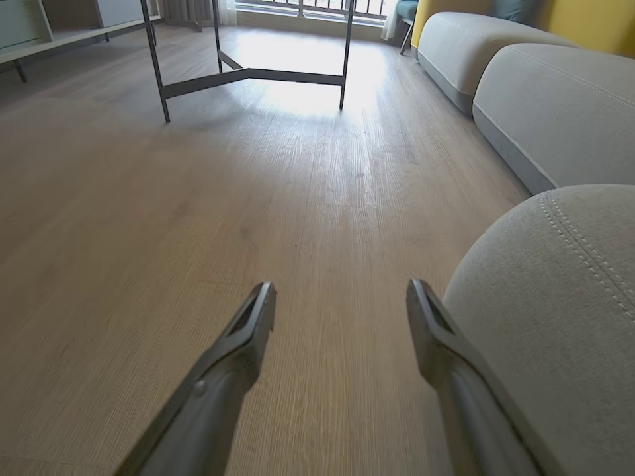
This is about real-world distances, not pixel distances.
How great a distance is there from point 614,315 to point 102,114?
1.468 m

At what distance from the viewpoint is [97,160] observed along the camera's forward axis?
0.930 meters

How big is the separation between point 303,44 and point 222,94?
1286 mm

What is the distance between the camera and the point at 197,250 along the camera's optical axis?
0.670 metres

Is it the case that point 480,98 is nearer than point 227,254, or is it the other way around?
point 227,254

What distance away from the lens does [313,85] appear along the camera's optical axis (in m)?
1.605

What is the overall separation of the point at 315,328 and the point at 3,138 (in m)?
1.160

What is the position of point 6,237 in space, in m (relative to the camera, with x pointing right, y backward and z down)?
(-0.626, -0.673, -0.001)

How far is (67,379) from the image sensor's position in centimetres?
45.8

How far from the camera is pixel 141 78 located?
1542 mm

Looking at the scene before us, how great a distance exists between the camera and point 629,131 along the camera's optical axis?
566 millimetres

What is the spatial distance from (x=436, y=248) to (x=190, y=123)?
0.934m

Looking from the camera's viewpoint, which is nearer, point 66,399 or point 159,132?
point 66,399

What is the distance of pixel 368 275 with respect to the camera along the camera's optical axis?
0.634m

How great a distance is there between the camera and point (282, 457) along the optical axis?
0.392 metres

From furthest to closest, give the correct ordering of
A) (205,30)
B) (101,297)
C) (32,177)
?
(205,30) → (32,177) → (101,297)

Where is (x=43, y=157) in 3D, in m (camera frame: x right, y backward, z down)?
(-0.764, -0.936, -0.226)

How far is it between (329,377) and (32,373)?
0.414m

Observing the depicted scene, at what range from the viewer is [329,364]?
0.487m

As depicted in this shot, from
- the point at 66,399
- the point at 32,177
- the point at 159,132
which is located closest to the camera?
the point at 66,399

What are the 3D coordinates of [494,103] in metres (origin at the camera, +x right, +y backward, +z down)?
(0.602, -1.075, -0.459)

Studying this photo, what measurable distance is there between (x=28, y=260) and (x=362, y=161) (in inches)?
32.75
